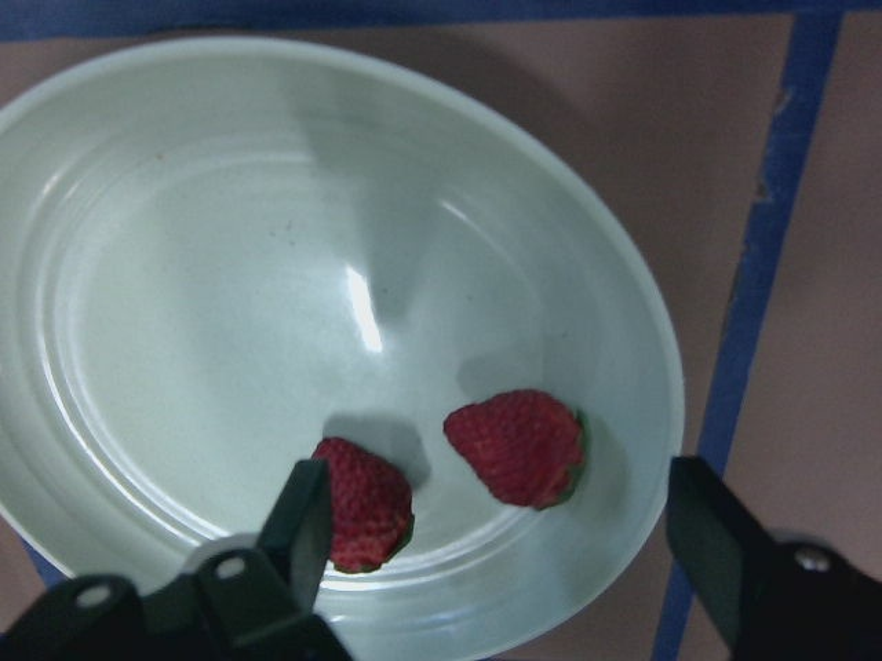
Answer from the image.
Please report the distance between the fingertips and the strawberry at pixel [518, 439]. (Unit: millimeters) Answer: Around 13 mm to the strawberry at pixel [518, 439].
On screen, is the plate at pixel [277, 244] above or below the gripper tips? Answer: The plate at pixel [277, 244] appears above the gripper tips in the photo.
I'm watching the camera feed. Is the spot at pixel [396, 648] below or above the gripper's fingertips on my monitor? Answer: In the image, the spot at pixel [396, 648] is below the gripper's fingertips.
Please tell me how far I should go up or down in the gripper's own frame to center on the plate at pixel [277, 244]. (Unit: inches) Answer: The gripper should go 2.3 in up.
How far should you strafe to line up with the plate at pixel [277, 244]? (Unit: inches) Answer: Roughly 2.1 in to the left.
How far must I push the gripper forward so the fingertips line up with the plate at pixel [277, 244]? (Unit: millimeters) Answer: 9 mm forward.
